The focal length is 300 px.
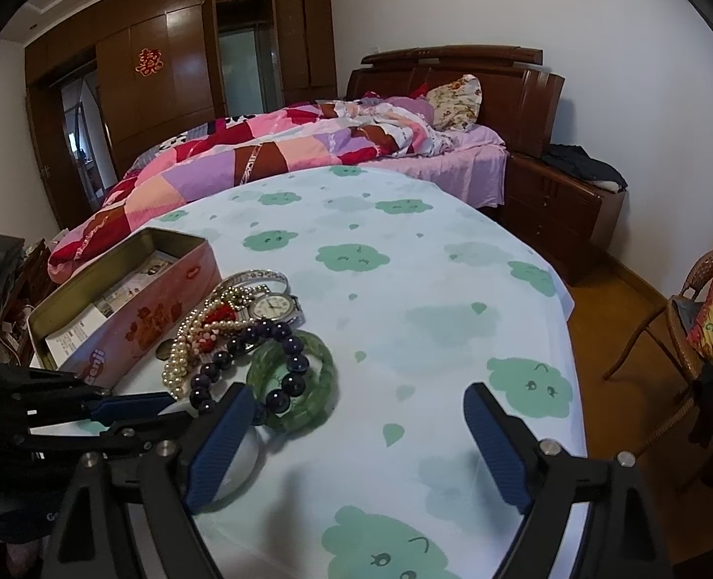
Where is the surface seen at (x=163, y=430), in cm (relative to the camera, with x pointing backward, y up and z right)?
(-12.2, -7.3, -10.2)

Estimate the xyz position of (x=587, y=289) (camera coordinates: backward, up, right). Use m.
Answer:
(-1.097, 0.015, 1.074)

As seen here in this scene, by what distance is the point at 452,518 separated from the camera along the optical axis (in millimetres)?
100

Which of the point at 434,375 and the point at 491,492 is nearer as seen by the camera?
the point at 491,492

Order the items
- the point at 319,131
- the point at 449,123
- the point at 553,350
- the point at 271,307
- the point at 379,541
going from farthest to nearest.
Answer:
1. the point at 449,123
2. the point at 319,131
3. the point at 271,307
4. the point at 553,350
5. the point at 379,541

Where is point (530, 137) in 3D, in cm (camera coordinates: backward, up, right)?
(-115.6, 75.6, 85.1)

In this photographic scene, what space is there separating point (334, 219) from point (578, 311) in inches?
45.89

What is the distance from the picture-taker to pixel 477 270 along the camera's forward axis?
9.87 inches

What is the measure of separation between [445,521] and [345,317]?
0.159 meters

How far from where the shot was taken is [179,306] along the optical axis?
0.770 feet

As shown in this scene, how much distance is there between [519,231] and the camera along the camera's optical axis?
4.369 ft

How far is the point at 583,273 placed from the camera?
3.620 ft

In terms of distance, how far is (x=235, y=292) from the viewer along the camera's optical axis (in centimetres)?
24.2

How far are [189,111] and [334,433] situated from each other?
3453 mm

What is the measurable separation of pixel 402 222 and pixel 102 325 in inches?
12.35

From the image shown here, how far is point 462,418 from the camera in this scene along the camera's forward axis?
0.146 m

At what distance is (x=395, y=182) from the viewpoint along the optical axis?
432mm

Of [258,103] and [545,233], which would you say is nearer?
[545,233]

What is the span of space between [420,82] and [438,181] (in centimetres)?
114.4

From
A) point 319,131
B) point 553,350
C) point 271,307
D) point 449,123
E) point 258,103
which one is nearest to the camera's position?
point 553,350

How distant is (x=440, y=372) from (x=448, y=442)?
0.160 ft

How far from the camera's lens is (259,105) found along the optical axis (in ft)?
10.929

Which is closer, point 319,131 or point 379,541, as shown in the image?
point 379,541
